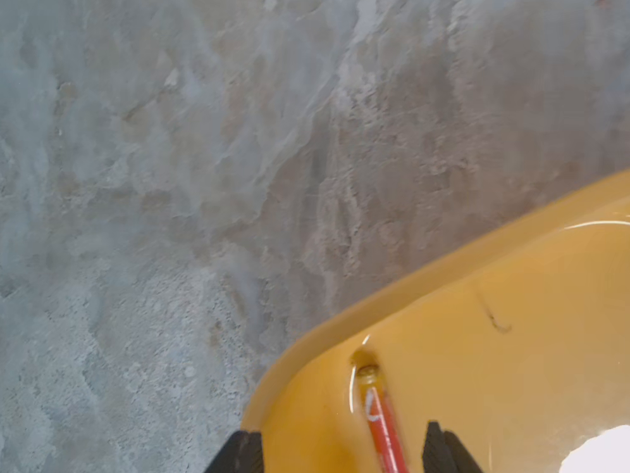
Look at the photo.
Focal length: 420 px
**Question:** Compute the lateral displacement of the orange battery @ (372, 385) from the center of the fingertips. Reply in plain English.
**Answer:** Just about 0.4 inches to the right.

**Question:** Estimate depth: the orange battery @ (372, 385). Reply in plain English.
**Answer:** Roughly 6.3 inches.

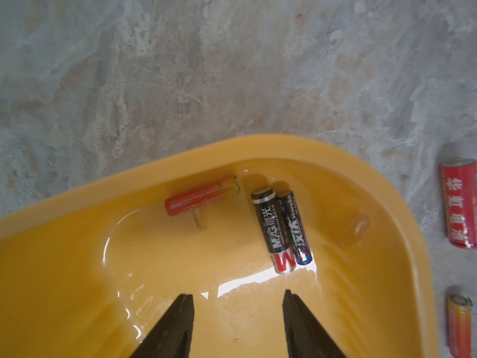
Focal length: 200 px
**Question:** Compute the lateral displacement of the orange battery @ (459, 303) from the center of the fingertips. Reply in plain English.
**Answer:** Just about 5.5 inches to the right.

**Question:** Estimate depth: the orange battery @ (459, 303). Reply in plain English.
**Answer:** Roughly 5.0 inches.

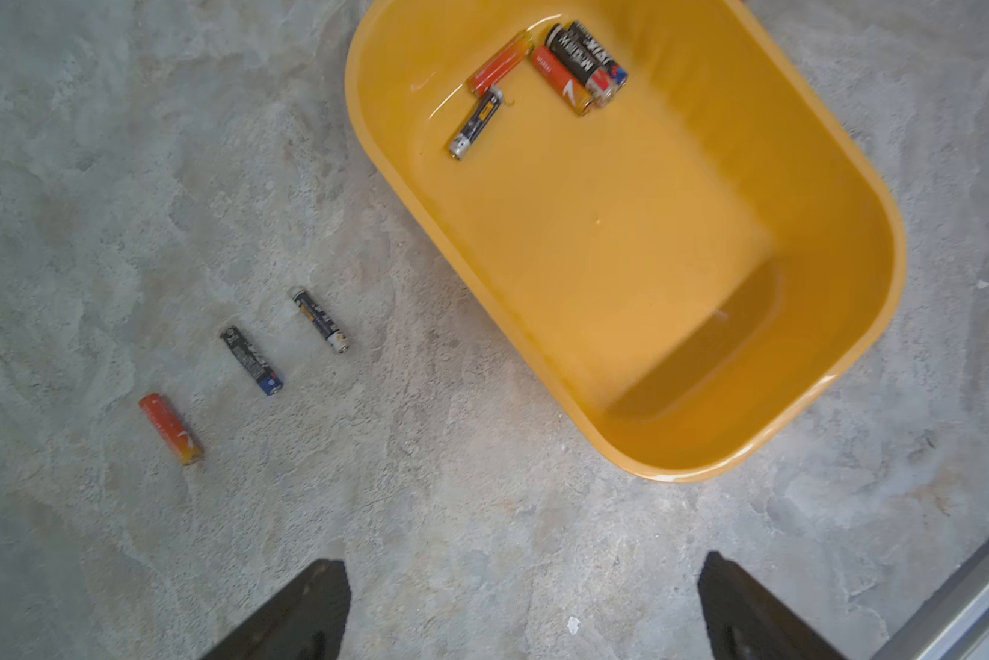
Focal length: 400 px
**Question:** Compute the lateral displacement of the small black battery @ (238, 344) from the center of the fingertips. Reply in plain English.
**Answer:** Just about 6.4 inches to the left.

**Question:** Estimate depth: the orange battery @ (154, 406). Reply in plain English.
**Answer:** Roughly 8.9 inches.

